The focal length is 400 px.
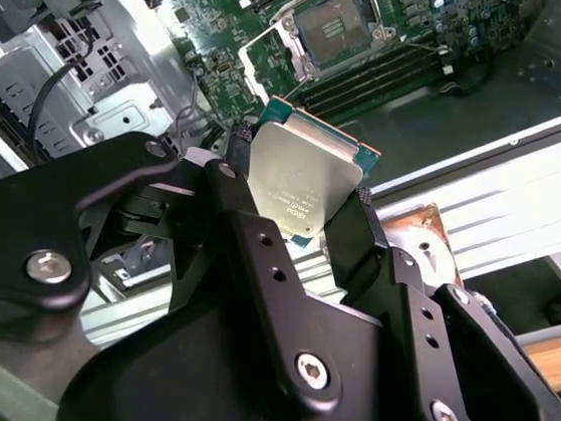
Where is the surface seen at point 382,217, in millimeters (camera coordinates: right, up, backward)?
(132, -9, -520)

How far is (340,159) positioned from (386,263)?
0.045 metres

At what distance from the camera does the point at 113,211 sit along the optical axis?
0.329 feet

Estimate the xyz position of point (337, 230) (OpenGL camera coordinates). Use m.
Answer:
(0.022, -0.008, -0.153)

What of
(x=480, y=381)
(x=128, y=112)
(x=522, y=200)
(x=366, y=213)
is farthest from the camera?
(x=522, y=200)

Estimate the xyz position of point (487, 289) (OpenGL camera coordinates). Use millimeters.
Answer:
(927, -356, -1813)

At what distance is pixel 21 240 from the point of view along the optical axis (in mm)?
63

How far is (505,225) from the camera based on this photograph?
1.741 ft

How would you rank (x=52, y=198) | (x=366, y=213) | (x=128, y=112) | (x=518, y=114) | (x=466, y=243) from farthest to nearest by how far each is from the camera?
(x=466, y=243), (x=128, y=112), (x=518, y=114), (x=366, y=213), (x=52, y=198)

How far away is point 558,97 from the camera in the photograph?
29.4 cm

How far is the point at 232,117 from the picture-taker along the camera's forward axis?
0.421 metres

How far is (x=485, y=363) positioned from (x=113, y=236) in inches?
3.88

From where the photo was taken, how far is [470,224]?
0.531 metres

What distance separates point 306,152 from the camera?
0.144m

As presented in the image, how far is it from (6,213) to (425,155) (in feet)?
0.990

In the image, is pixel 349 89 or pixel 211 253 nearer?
pixel 211 253

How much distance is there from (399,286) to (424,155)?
23.8 cm

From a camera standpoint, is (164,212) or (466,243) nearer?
(164,212)

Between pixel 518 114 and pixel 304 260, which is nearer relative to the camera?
pixel 518 114

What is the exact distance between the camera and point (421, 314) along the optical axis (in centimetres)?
9.5

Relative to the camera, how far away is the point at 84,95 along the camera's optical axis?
0.324 metres

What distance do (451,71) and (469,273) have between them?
0.326 metres

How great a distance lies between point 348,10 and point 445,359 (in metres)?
0.346
